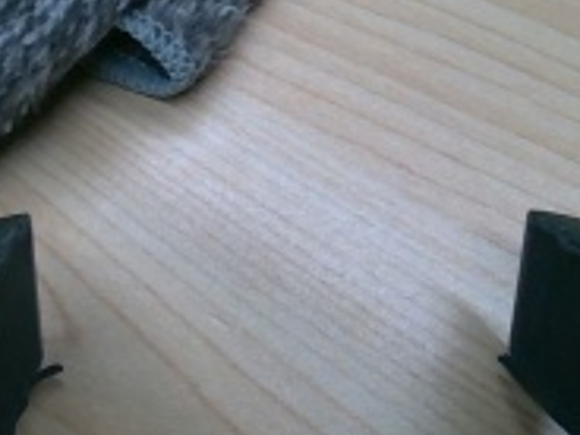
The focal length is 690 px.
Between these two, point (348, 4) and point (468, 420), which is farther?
point (348, 4)

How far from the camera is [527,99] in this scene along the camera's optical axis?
0.486ft

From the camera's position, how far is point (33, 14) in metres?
0.127

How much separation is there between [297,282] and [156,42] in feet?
0.183

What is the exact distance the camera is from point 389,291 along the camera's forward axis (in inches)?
5.13

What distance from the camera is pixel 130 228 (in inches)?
5.21

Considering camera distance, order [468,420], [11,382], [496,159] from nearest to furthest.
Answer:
[11,382], [468,420], [496,159]

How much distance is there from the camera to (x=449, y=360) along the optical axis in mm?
125

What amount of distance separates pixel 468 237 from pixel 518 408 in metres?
0.032

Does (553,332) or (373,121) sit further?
(373,121)

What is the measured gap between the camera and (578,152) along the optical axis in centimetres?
14.3

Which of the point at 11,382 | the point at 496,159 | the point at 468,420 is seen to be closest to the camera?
the point at 11,382

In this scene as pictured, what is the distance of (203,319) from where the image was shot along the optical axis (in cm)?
12.5

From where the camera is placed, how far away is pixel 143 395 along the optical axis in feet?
0.390

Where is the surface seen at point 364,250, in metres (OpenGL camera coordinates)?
(0.014, -0.006, -0.133)

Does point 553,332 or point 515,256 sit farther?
point 515,256

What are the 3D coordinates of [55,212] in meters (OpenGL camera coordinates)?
(-0.047, 0.001, -0.133)

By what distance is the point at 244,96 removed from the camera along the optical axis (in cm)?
14.7

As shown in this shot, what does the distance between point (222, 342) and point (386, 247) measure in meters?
0.036

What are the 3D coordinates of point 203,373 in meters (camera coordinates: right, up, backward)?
(-0.016, -0.028, -0.121)

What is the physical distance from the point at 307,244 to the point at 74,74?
0.064 meters

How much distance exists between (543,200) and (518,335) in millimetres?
47

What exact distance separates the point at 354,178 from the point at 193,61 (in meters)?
0.040
